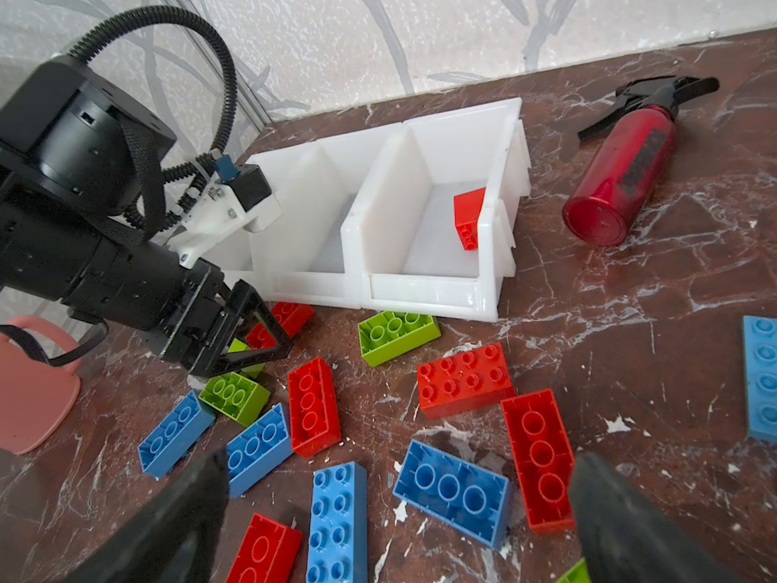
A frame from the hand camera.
Q1. Quick question: if the gripper goes left, does it move toward the red lego at (467, 380)?
A: Yes
B: No
A1. B: No

Q2. is the green brick at (394, 333) within 0.29 m of the gripper fingertips, measured straight-line?
A: Yes
B: No
A2. A: Yes

